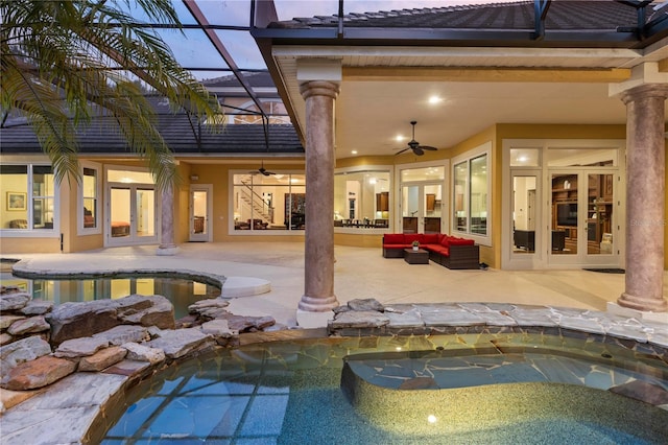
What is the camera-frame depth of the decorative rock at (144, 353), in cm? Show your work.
Opposite edges: (122, 346), (165, 356)
Real span across the line of sight ≈ 40.8 cm
Span in pixels = sqrt((165 - 122)^2 + (356 - 346)^2) = 44 px
Focal length ≈ 350 px
Distance = focal length * real span / span in pixels = 350 * 40.8 / 44 = 324.5 cm
